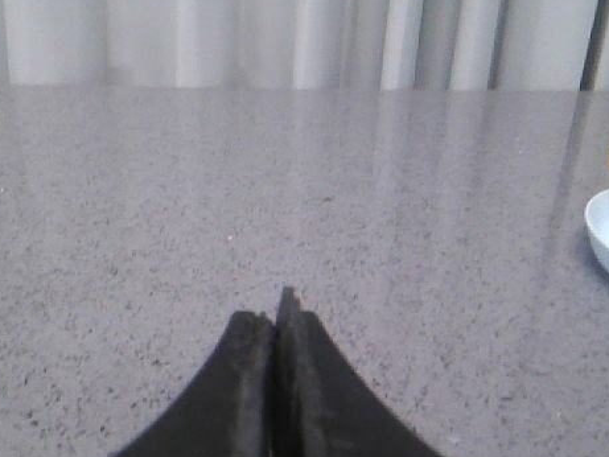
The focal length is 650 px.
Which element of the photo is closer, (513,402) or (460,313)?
(513,402)

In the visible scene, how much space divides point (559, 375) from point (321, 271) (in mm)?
121

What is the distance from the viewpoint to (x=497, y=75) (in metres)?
0.793

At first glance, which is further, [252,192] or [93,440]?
[252,192]

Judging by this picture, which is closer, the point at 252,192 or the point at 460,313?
the point at 460,313

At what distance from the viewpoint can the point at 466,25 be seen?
74.7cm

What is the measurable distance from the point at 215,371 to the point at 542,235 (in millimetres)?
336

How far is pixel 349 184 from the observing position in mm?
460

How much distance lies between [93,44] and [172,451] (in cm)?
69.1

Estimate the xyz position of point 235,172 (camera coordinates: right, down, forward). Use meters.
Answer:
(-0.050, -0.041, 0.472)

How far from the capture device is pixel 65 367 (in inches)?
10.02

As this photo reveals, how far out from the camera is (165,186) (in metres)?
0.437

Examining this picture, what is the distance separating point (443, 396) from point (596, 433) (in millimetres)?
53

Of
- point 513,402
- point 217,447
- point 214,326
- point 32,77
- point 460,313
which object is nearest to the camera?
point 217,447

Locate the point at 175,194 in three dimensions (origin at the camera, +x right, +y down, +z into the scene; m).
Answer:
(-0.085, -0.022, 0.423)

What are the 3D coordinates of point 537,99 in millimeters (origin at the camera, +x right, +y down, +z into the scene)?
(260, -145, 739)

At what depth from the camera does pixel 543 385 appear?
263 mm

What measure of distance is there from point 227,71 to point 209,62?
0.082ft

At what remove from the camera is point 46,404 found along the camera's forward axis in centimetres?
23.4

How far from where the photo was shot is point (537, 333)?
29.6 cm

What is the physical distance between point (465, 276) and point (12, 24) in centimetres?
55.6

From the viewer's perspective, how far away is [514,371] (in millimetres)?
270

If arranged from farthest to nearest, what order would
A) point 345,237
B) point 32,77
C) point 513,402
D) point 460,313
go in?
point 32,77 > point 345,237 > point 460,313 > point 513,402
